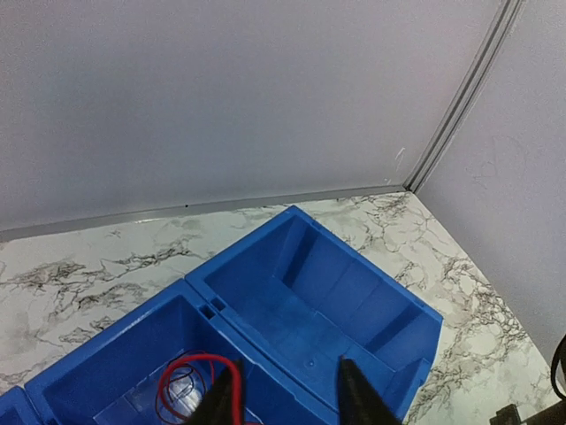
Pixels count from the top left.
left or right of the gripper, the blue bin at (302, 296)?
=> Right.
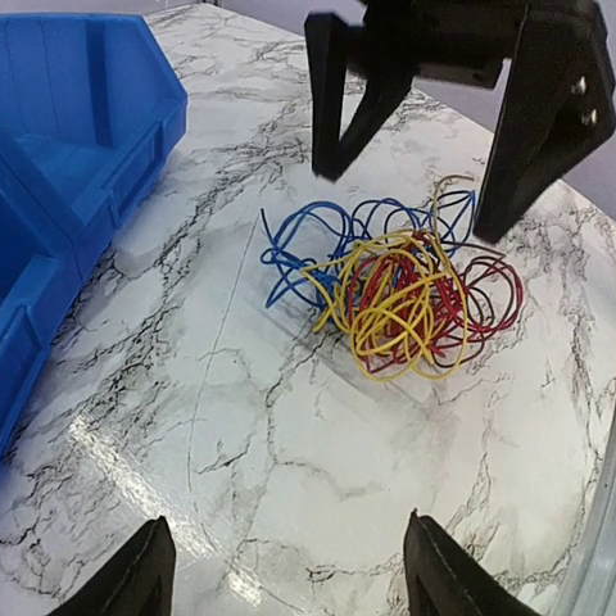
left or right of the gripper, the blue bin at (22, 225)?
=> Left.
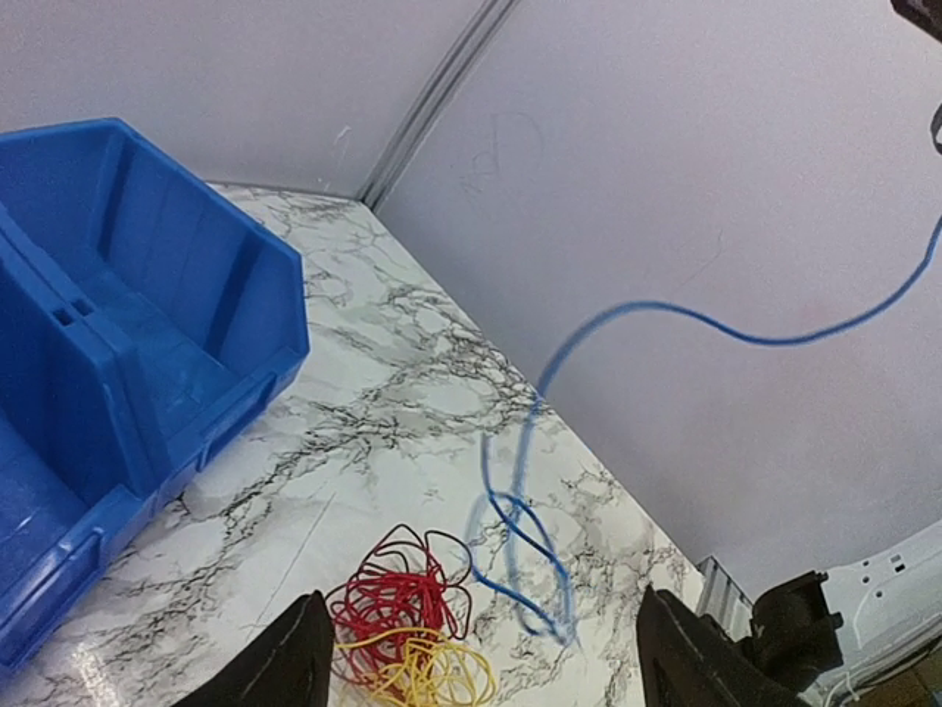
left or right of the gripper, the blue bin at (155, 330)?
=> Left.
